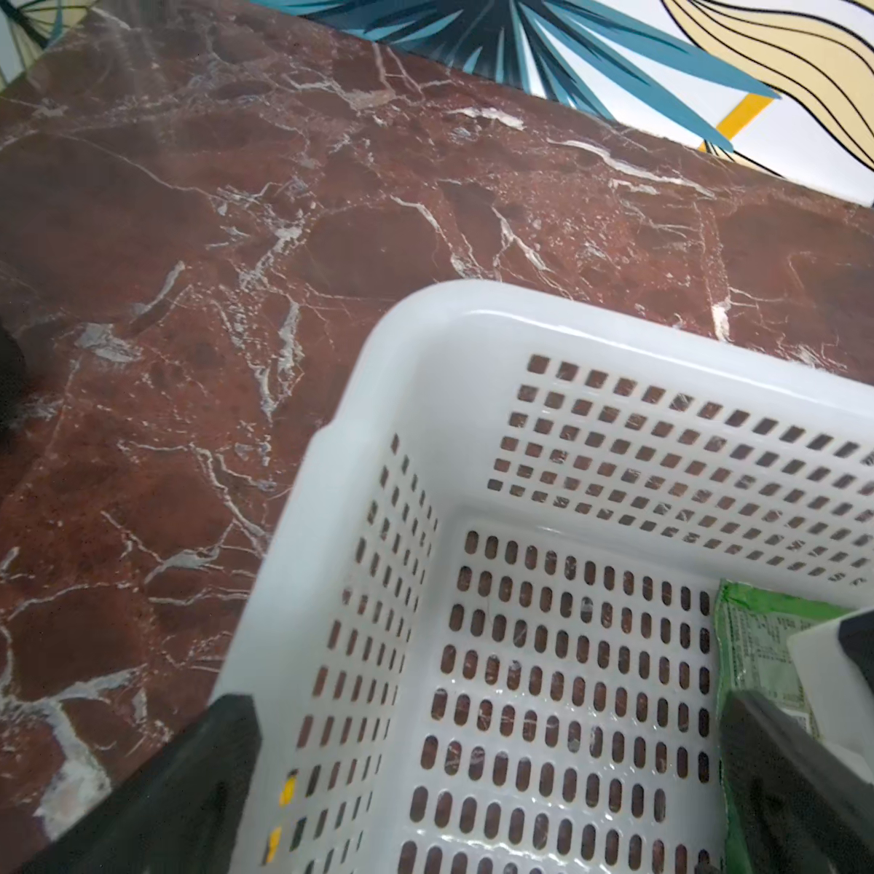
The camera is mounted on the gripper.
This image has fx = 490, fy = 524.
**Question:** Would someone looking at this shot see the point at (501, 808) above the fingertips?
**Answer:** No

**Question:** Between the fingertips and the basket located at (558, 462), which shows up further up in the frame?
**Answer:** The basket located at (558, 462)

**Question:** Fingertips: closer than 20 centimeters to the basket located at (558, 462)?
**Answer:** Yes

